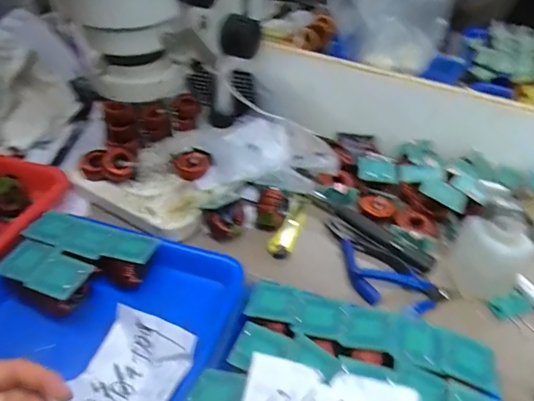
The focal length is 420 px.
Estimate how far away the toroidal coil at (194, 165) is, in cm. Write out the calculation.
Edges: (172, 162), (211, 162)
Actual size ≈ 5.2 cm
Size in pixels = 211 - 172 = 39 px
Depth = focal length × actual size / size in pixels = 420 × 5.2 / 39 = 56.0 cm
